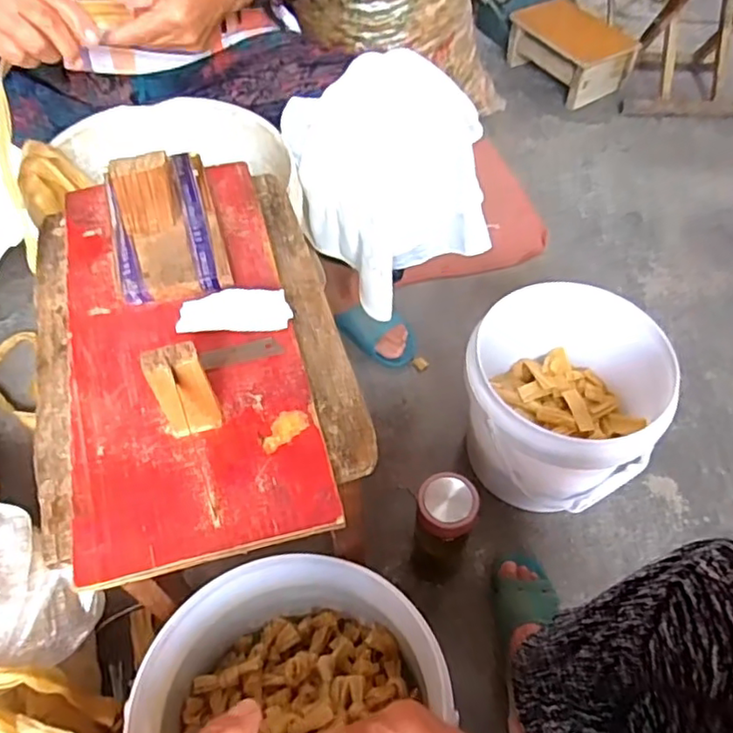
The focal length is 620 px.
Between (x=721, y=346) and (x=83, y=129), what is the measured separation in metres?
1.01

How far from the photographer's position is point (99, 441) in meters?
0.43

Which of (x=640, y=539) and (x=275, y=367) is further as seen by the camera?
(x=640, y=539)

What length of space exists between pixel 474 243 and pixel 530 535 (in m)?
0.41

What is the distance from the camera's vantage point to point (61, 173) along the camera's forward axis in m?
0.73

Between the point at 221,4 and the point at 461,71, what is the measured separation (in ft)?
2.61

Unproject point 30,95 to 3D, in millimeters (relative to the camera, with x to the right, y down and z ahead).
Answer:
(-413, -332, 794)

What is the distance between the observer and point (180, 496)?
0.41m

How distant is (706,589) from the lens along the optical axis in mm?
393

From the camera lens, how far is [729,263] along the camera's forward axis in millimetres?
1156

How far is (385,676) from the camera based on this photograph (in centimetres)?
61.2

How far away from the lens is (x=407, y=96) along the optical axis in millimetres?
705

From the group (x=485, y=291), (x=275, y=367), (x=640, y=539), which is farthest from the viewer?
(x=485, y=291)

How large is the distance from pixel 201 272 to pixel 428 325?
0.60 meters

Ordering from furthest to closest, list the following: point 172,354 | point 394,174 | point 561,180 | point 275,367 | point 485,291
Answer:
point 561,180 → point 485,291 → point 394,174 → point 275,367 → point 172,354

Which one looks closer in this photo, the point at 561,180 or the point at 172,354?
the point at 172,354

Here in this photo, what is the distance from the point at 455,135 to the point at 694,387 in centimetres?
59.3

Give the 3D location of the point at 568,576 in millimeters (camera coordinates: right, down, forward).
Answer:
(271, 282, 810)

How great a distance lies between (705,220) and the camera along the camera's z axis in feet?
4.03

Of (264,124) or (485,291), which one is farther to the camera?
(485,291)

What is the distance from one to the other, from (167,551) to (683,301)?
1.02m

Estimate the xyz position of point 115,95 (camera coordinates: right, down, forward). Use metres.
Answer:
(-0.305, -0.329, 0.783)

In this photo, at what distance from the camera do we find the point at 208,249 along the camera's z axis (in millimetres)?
515
